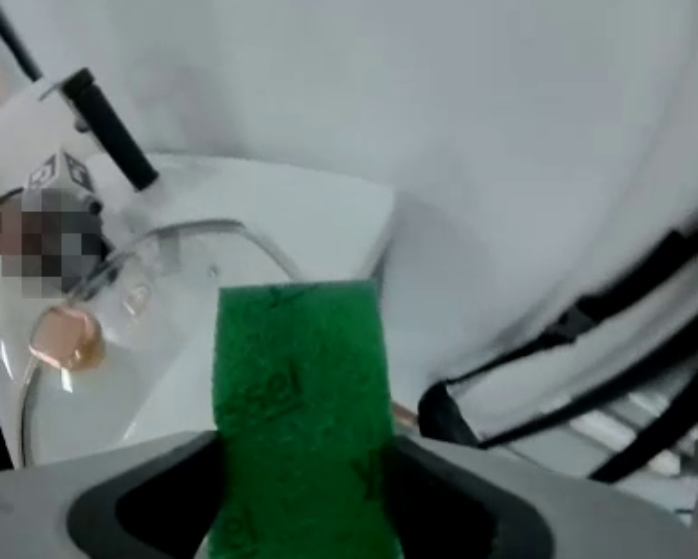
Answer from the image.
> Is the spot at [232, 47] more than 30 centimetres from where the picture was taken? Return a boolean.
false
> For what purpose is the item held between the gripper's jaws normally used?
It is normally used for scrubbing and cleaning surfaces such as dishes.
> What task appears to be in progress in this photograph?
The gripper appears to be holding a green scouring pad, possibly in order to clean the white surface or move the pad elsewhere.
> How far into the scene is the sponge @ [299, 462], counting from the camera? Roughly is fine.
Roughly 9 centimetres from the viewpoint.
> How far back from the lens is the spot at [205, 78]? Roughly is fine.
That's 23 centimetres.
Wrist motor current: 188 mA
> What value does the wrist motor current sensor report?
The wrist motor current sensor reports 188 mA.
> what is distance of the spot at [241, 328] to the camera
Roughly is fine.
10 centimetres, roughly.
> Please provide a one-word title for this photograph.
Cleaning
